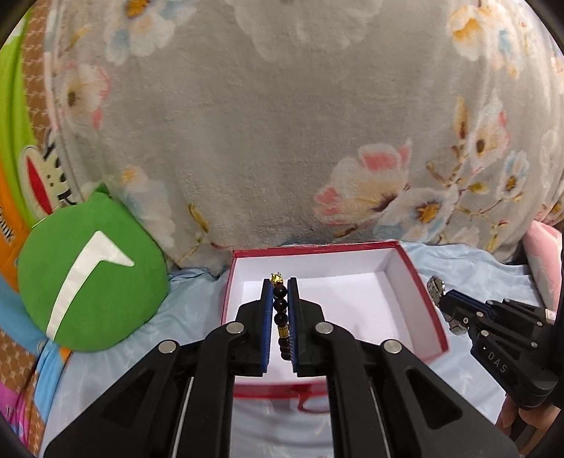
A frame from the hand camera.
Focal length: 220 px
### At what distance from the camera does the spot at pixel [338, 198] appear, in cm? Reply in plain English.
The estimated depth of the spot at pixel [338, 198] from the camera is 39.2 cm.

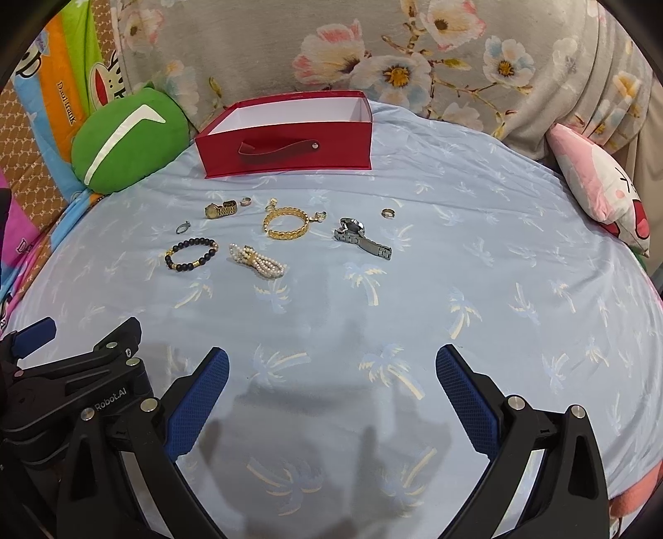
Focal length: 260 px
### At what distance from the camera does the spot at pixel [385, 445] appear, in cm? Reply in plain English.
The estimated depth of the spot at pixel [385, 445] from the camera is 14.7 cm.

